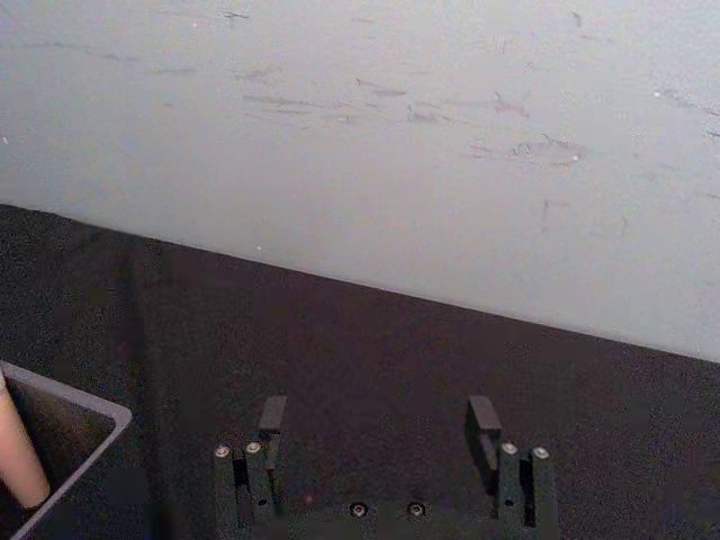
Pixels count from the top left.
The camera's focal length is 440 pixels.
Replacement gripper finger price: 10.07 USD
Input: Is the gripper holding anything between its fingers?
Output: No, it's empty.
Input: Which of the point at (17, 466) or the spot at (448, 194) is the shorter distance from the camera? Reply in plain English.
Output: It's the point at (17, 466).
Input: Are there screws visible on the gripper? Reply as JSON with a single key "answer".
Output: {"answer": "yes"}
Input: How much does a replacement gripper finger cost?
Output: 10.07 USD
Input: From the camera, how far is the spot at (678, 122)? Reply in plain English.
Output: It's about 30.6 cm away.
Input: Estimate depth: the spot at (645, 177). Reply in plain English.
Output: Looks like 32.9 cm.
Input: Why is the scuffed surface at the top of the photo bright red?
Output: It isn't red; it's grey.
